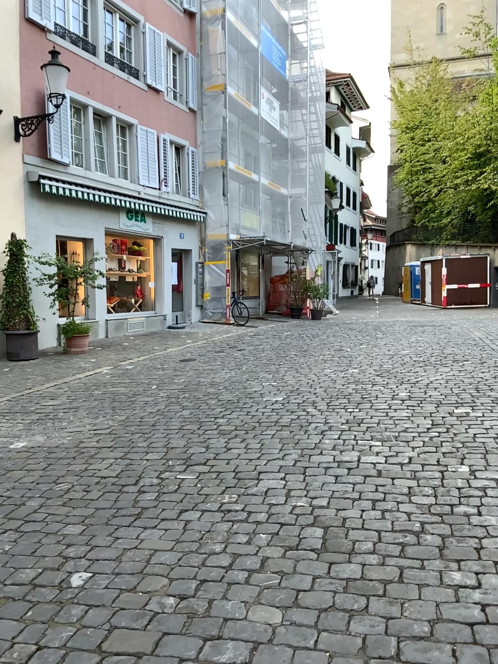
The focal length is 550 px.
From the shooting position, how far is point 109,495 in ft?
11.8

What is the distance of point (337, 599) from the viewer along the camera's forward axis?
89.6 inches

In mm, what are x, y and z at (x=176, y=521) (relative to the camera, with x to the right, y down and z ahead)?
(-416, 1080, 3119)

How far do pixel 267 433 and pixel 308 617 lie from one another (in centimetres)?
254

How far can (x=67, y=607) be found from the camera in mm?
2379

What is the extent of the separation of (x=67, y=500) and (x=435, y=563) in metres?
2.27

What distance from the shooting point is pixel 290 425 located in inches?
192

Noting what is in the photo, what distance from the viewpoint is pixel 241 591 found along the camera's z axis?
2.39 metres

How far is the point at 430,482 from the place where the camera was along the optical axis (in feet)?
11.1

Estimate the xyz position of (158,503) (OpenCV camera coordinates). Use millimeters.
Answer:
(-564, 1064, 3393)

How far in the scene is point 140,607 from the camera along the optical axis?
233cm

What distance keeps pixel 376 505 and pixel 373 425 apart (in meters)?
1.61

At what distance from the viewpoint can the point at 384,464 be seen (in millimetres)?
3770

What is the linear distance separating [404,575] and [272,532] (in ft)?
2.47

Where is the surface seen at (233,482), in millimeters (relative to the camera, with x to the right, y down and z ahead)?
(-110, 1005, 3643)

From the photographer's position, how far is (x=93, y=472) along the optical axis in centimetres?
406
